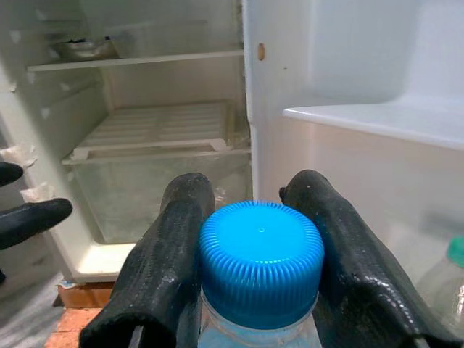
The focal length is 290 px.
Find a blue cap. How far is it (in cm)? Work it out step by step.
Location: (262, 249)
Edges: (261, 202), (261, 328)
Span in the image = 328 - 202 = 126 px
Actual span ≈ 3.0 cm
Distance = focal length * actual span / span in the image = 290 * 3.0 / 126 = 6.9 cm
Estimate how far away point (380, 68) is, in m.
0.26
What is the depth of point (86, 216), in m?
0.63
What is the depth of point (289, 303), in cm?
6.1
